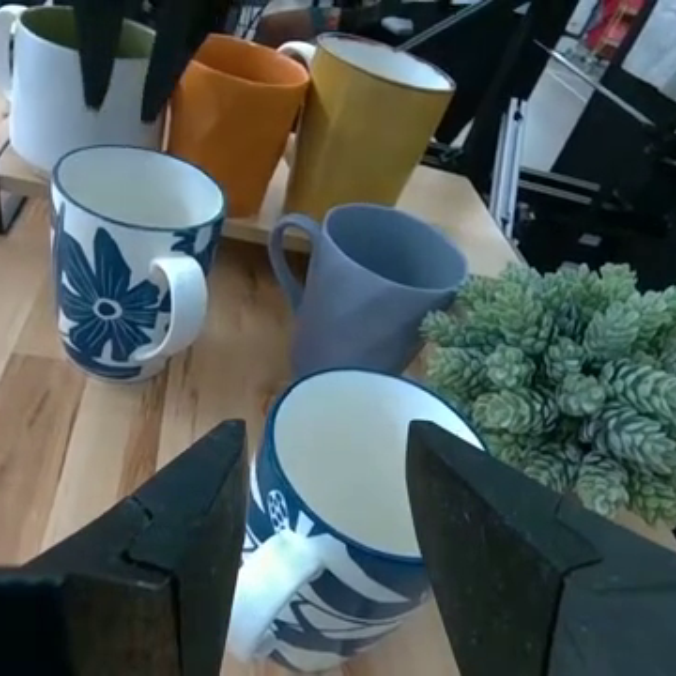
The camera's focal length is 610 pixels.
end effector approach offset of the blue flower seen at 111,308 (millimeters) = 191
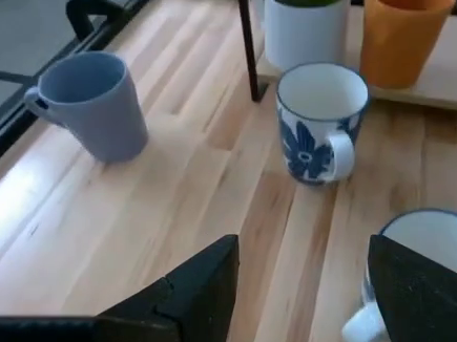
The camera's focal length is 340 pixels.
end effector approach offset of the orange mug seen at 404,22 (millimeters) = 272
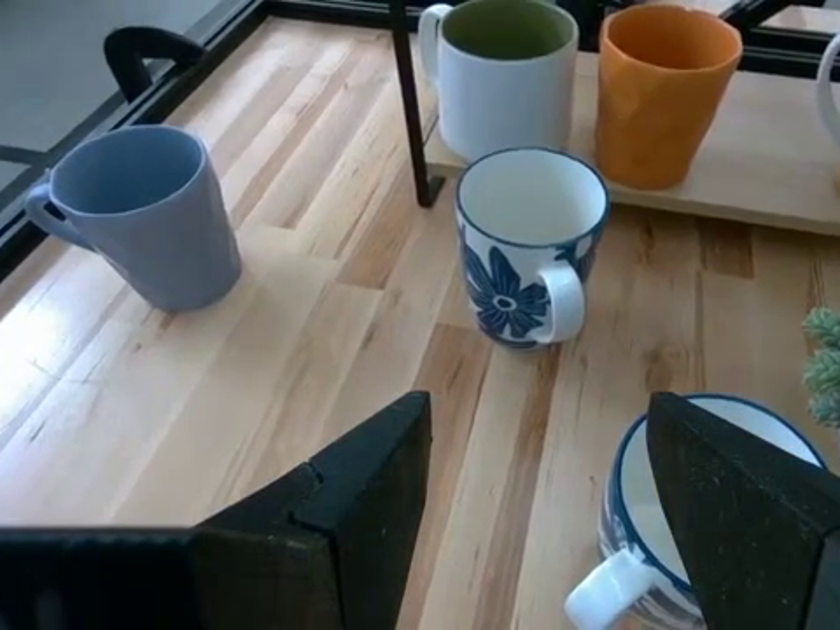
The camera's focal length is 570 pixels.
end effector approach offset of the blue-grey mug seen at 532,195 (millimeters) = 257
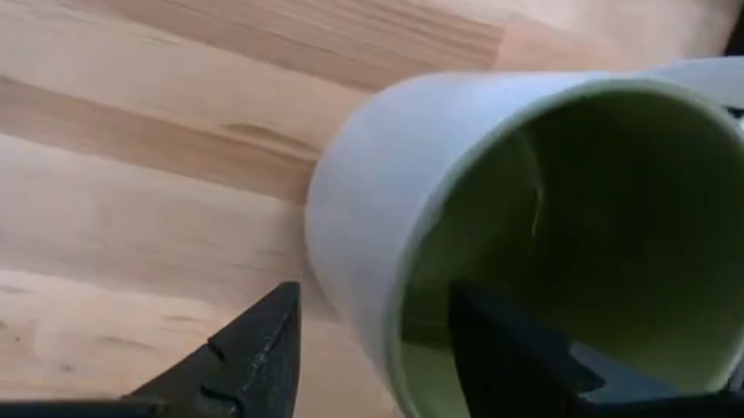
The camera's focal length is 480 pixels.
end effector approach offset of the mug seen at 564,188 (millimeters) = 61
